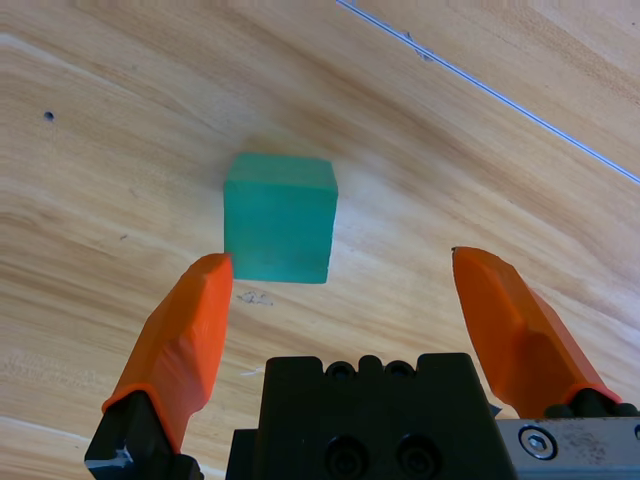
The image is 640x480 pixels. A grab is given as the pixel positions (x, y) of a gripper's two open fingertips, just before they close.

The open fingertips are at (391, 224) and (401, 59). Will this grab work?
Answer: No

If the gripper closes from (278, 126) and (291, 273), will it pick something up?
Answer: Yes

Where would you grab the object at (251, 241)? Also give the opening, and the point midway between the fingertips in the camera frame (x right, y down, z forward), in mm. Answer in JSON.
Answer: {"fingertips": [[207, 201], [349, 211]], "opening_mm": 62, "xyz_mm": [-17, -16, 173]}

